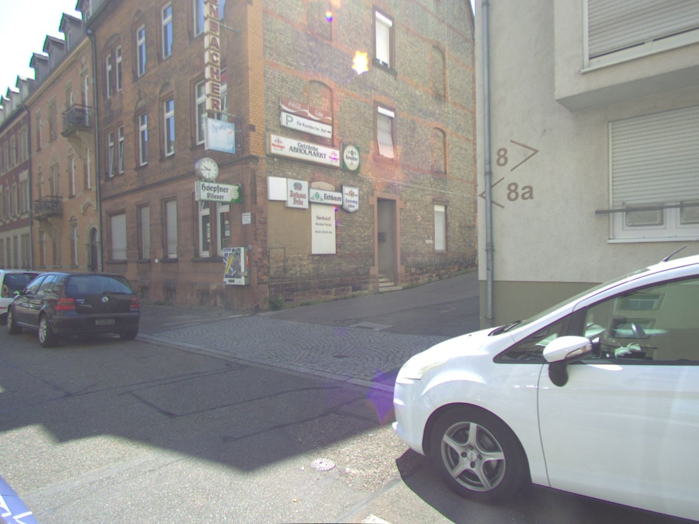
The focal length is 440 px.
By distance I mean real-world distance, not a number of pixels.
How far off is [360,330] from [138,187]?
11798 millimetres

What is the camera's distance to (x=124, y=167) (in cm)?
1750

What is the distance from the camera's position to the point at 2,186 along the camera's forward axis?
3255cm

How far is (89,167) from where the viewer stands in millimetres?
20596

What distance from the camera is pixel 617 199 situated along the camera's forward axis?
20.9 feet

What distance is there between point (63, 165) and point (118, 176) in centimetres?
779

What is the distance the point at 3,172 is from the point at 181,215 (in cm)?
2770

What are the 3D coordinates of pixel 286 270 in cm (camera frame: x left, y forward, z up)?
(186, 1284, -24)

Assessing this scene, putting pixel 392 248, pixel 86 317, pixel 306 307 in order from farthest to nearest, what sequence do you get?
pixel 392 248 → pixel 306 307 → pixel 86 317

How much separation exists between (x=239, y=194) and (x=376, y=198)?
5.72 metres

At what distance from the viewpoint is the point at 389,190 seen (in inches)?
654

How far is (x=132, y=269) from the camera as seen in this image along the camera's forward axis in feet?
56.2

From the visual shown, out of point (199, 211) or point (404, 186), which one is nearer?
point (199, 211)

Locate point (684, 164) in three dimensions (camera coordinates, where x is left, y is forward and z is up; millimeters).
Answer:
(-4386, 5874, 1241)

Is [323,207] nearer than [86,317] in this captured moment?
No

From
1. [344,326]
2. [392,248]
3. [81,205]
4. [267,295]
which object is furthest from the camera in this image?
[81,205]

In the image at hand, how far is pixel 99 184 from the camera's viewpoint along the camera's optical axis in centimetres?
1934

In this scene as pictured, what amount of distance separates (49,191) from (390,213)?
20520 millimetres

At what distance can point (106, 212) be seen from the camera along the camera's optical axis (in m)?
18.8

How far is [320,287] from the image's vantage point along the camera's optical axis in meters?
13.9

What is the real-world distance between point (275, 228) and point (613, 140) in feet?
28.1

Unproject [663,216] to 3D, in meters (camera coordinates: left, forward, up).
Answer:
(-4.23, 6.05, 0.60)

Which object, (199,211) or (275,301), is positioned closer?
(275,301)
